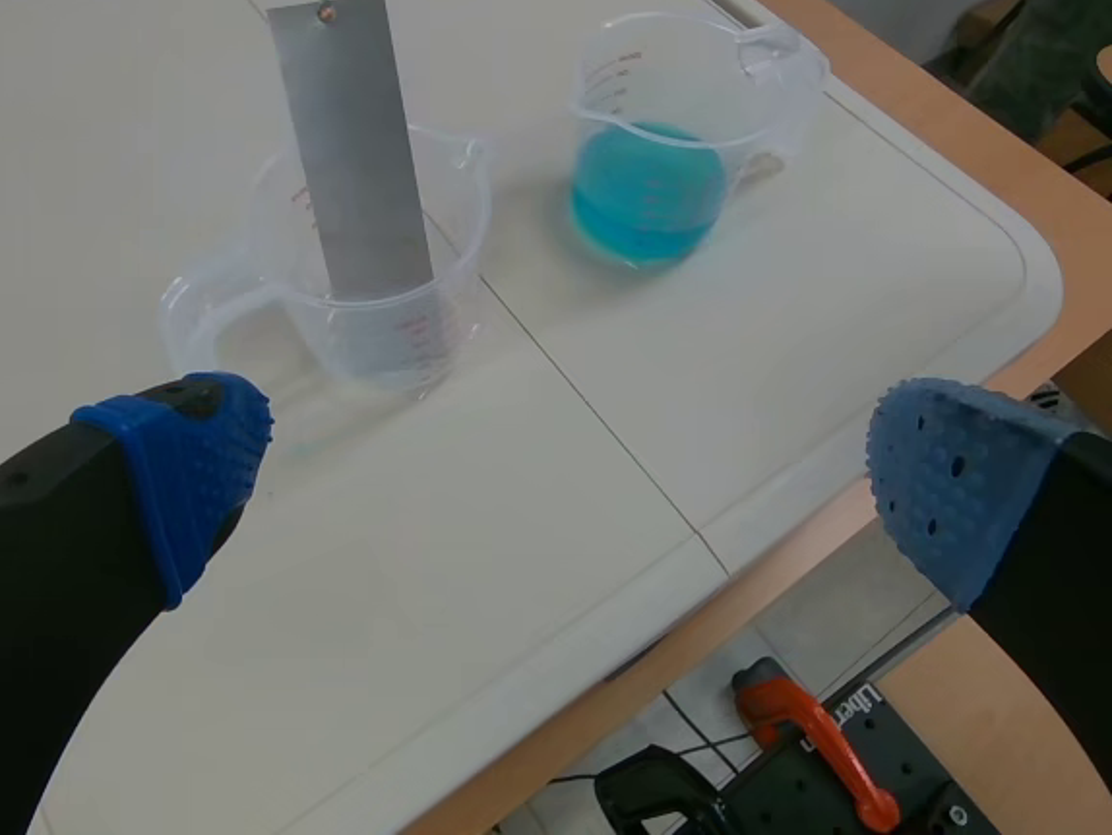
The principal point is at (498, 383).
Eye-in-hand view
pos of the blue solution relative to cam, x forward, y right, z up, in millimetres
(347, 69, 86)
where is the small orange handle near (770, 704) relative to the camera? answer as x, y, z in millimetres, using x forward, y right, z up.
(490, 176, -207)
